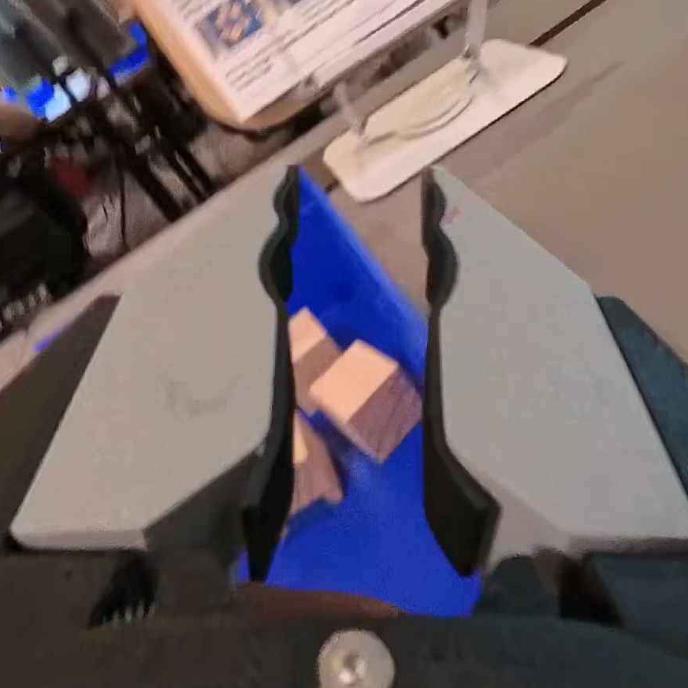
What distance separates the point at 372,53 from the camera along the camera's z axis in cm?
43.9

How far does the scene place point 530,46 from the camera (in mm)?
588

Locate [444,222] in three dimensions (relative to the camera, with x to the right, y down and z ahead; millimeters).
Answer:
(18, -22, 109)

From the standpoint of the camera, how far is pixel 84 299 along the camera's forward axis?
732 mm

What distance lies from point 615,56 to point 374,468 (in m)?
0.396

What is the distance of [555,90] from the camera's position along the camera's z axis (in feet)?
1.659

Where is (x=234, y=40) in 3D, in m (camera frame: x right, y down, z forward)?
(-0.080, -0.224, 0.435)

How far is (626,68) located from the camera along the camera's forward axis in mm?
471

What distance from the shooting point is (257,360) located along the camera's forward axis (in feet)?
0.280

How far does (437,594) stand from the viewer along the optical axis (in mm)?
289

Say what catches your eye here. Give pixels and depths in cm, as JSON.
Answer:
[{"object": "blue bin", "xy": [343, 526], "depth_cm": 33.5}, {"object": "wooden cubes", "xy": [363, 394], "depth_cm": 32.7}]

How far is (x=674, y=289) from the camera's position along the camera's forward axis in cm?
31.9
